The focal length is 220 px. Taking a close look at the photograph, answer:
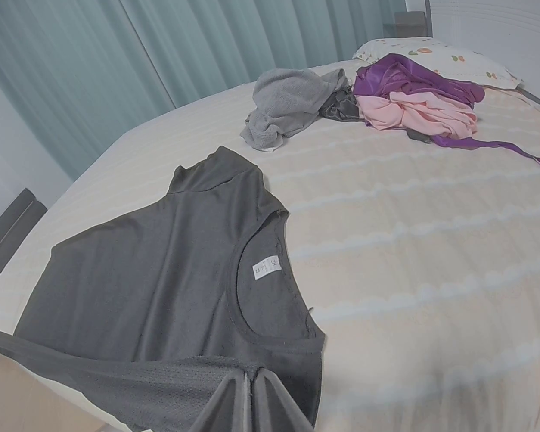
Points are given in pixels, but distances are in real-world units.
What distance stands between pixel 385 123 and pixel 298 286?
370 mm

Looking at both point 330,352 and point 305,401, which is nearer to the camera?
point 305,401

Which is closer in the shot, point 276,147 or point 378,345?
point 378,345

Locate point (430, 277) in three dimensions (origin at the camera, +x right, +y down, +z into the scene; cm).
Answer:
(15.6, 5.2, 18.6)

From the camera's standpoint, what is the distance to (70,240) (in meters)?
0.432

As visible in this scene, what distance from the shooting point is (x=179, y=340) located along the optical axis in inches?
7.63

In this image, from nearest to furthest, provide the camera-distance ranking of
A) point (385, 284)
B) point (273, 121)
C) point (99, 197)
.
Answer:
point (385, 284)
point (273, 121)
point (99, 197)

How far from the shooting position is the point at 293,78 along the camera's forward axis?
0.468m

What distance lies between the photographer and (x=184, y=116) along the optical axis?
1.006m

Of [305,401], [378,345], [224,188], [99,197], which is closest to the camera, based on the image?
[305,401]

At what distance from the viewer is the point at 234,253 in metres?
0.264

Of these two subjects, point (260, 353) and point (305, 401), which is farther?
point (260, 353)

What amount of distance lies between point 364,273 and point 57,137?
2767mm

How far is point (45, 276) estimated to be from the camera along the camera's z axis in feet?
1.190

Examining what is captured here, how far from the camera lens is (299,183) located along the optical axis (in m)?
0.343

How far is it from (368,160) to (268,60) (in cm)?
137.5

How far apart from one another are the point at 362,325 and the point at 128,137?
147.8cm

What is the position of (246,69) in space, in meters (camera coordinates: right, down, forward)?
(-0.131, -0.987, 1.386)

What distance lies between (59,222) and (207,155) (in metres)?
0.594

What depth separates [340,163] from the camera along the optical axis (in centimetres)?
36.0

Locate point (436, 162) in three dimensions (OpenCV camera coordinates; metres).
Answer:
(0.257, -0.091, 0.309)

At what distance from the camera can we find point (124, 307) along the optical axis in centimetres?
23.7

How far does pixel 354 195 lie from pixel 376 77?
0.966ft
